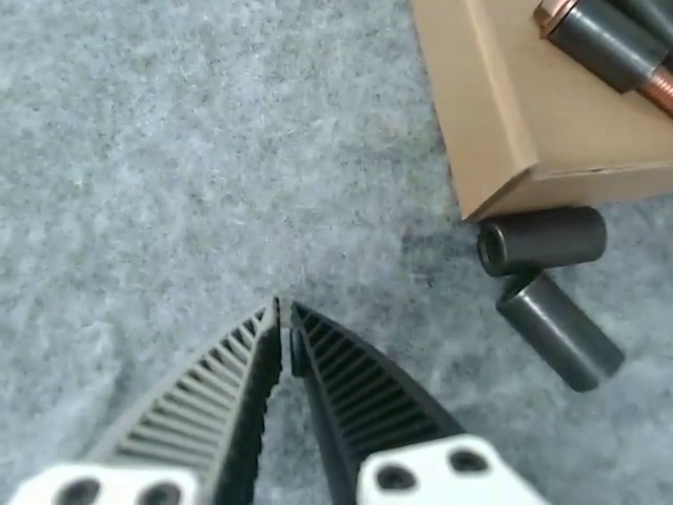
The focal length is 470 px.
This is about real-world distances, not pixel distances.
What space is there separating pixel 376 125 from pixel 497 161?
1.82 inches

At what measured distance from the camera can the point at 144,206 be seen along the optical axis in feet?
0.459

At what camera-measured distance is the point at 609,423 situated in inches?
5.23

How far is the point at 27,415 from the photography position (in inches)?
4.99

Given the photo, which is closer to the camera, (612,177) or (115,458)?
(115,458)

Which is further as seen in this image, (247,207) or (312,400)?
(247,207)

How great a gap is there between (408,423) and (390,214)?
0.071 m

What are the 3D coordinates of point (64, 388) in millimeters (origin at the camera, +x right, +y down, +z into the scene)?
(-73, 35, 129)

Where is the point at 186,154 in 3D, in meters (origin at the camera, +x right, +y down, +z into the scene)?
(-0.045, -0.031, 0.144)

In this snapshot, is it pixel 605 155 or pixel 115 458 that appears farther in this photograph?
pixel 605 155

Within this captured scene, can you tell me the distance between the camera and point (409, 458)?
0.075 metres

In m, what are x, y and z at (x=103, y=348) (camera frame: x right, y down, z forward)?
(-0.064, 0.025, 0.131)

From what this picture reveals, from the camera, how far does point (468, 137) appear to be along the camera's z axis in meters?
0.129

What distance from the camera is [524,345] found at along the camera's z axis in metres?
0.136

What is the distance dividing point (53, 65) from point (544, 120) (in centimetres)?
15.5

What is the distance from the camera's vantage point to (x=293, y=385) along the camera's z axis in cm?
13.1

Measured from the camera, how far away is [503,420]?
5.18 inches

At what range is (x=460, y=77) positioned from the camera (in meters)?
0.130

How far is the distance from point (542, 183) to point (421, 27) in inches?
2.82

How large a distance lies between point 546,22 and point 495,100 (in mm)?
61

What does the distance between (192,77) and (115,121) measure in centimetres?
2.7
